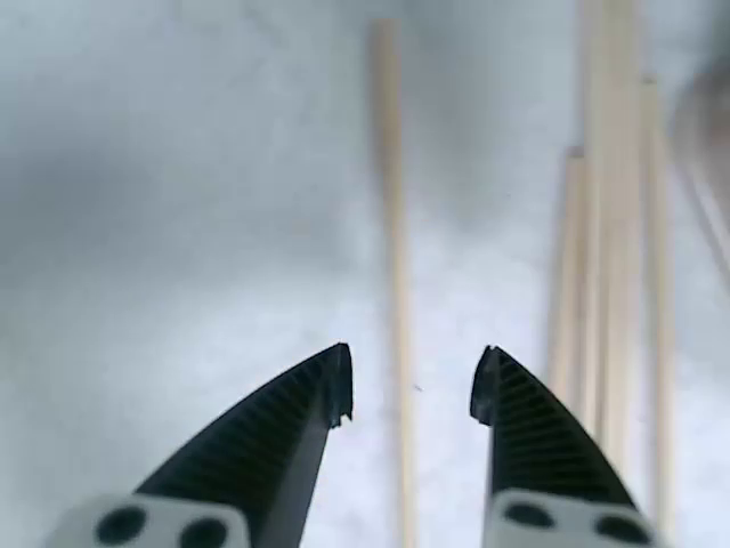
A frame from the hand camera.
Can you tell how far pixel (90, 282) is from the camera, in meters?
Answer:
Approx. 0.179 m.
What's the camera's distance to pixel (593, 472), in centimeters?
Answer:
Approx. 8.7 cm.
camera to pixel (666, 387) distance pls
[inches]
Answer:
Approx. 8.5 in.
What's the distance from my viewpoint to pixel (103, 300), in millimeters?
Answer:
Approx. 181 mm.
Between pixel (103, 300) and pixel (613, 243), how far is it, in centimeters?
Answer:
Approx. 18.8 cm.
